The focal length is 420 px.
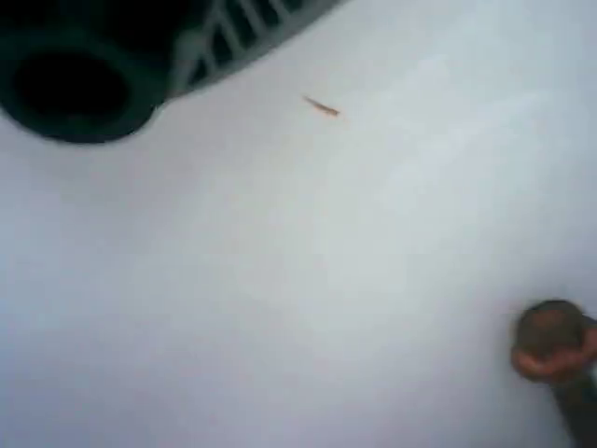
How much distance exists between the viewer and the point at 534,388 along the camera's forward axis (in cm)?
18.4

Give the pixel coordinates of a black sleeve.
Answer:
(75, 83)
